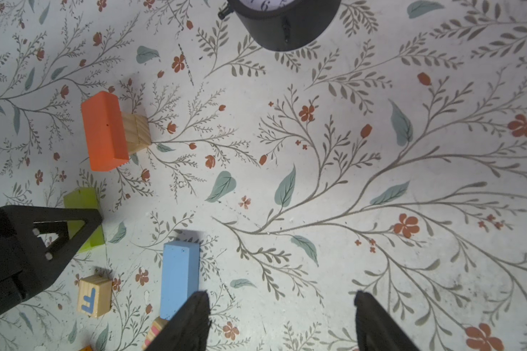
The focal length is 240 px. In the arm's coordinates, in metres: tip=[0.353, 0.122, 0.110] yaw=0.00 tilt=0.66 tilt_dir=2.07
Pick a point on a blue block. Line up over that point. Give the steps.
Blue block: at (180, 276)
Spot straight below the gripper: (324, 252)
Error right in the picture ≈ -0.121 m
Error up in the picture ≈ -0.024 m
Picture right, in the arm's axes = (cos(yaw), sin(yaw)) = (cos(0.00), sin(0.00)) = (1.000, 0.000)
Picture up, in the arm's axes = (-sin(yaw), cos(yaw)) = (0.000, 1.000)
Move = error right * picture right + error up * picture up = -0.121 * (1.000, 0.000) + (-0.024) * (0.000, 1.000) = (-0.121, -0.024) m
Target = tip + move = (0.353, 0.122) + (-0.121, -0.024) = (0.232, 0.098) m
Distance to move = sqrt((-0.121)^2 + (-0.024)^2) = 0.123 m
Lined up before moving (within 0.02 m)? 0.123 >= 0.02, so no
